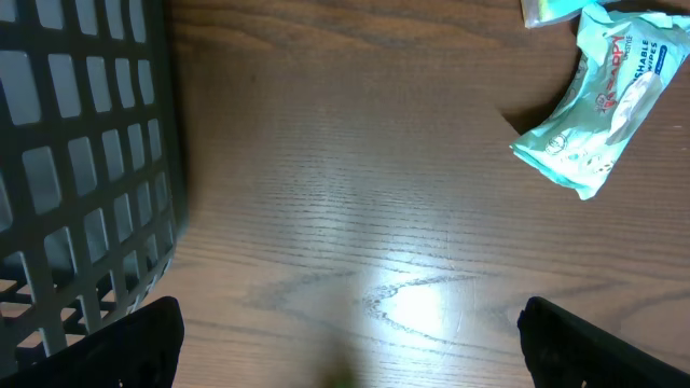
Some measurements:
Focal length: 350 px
Estimate depth: the teal wipes packet at (633, 44).
=> 19.7 cm, roughly.
What's the horizontal offset of the teal wipes packet at (633, 44) from the tool tip in this view?
=> About 16.3 cm to the right.
in the cam frame, jaws up or down toward the teal wipes packet at (633, 44)
=> Head up to aim at the teal wipes packet at (633, 44).
